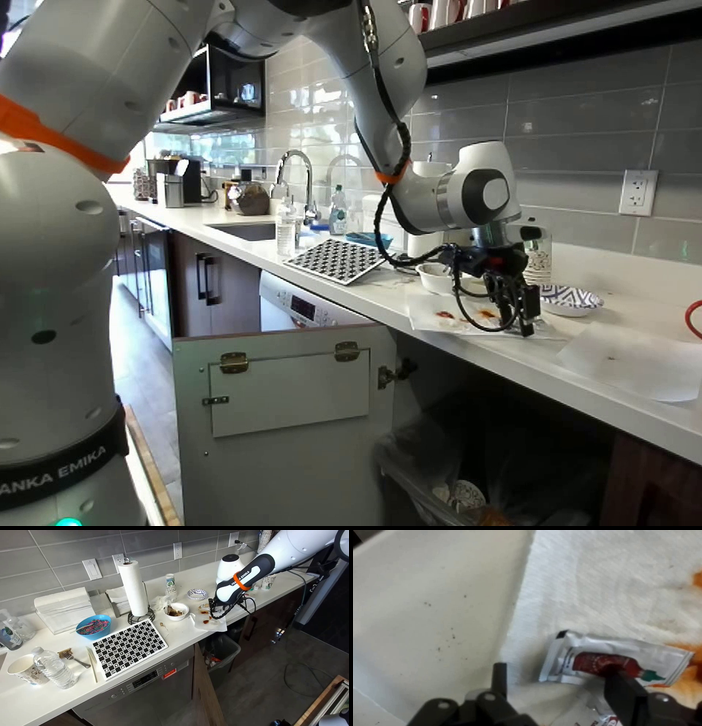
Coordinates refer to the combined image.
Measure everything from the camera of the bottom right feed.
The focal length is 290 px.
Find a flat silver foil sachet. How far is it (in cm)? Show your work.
Pixel: (623, 652)
Edge pixels: (546, 655), (688, 665)
Span in pixels = √((688 - 546)² + (665 - 655)²) = 142 px
True span ≈ 7.8 cm
Distance from the camera = focal length · true span / span in pixels = 290 · 7.8 / 142 = 15.9 cm
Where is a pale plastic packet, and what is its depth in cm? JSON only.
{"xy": [587, 724], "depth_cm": 18.5}
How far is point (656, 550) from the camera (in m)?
0.126
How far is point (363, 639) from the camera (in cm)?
16.7
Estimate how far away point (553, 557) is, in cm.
12.9
